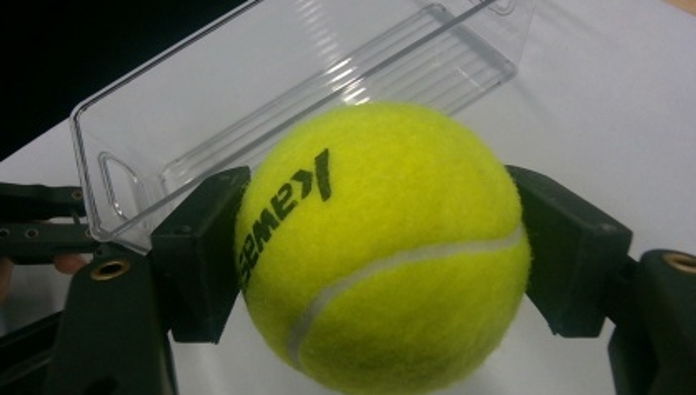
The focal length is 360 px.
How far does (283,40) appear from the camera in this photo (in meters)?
0.299

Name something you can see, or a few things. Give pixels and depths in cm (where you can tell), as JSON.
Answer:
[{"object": "yellow-green tennis ball", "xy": [382, 249], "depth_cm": 6.1}, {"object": "clear plastic bin", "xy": [280, 90]}]

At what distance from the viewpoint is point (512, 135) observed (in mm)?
223

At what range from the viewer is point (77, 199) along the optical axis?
190mm

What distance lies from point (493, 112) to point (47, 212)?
0.855ft

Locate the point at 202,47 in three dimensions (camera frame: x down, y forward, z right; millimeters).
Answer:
(-93, 224, -90)

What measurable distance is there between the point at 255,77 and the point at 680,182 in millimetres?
284

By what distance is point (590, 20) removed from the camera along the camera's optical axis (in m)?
0.245

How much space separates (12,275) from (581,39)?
444 mm

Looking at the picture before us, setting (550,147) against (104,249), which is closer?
(104,249)

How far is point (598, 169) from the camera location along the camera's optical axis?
201mm

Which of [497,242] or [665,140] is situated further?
[665,140]

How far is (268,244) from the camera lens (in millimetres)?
70

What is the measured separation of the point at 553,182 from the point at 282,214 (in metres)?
0.068

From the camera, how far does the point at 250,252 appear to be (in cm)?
7.4

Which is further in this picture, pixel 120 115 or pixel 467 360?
pixel 120 115

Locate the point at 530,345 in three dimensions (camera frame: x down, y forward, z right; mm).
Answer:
(71, 173, 88)

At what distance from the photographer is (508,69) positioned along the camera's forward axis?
0.242 m
